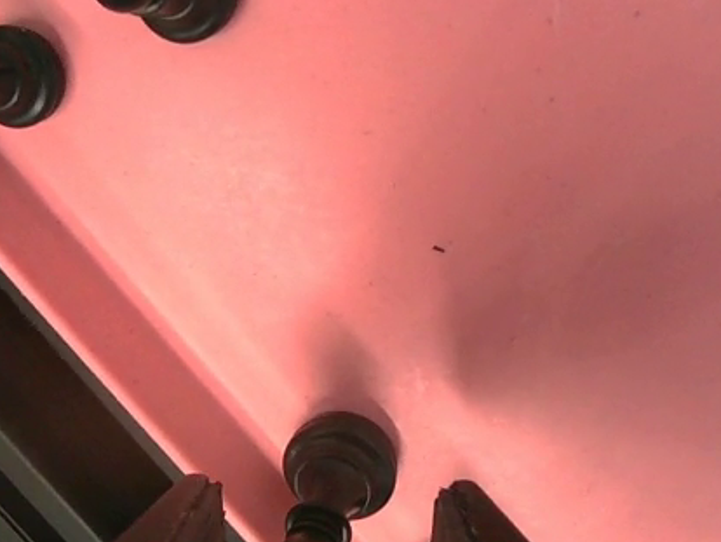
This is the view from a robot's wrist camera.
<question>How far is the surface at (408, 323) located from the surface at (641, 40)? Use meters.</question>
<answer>Approx. 0.052 m</answer>
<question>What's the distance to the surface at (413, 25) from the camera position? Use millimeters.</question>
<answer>Approx. 95 mm</answer>
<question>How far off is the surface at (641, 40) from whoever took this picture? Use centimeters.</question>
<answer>Approx. 9.0 cm</answer>
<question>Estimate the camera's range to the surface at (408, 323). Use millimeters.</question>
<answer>Approx. 110 mm</answer>
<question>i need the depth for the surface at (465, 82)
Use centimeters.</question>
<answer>Approx. 9.6 cm</answer>
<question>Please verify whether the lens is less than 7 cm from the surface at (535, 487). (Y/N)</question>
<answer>N</answer>
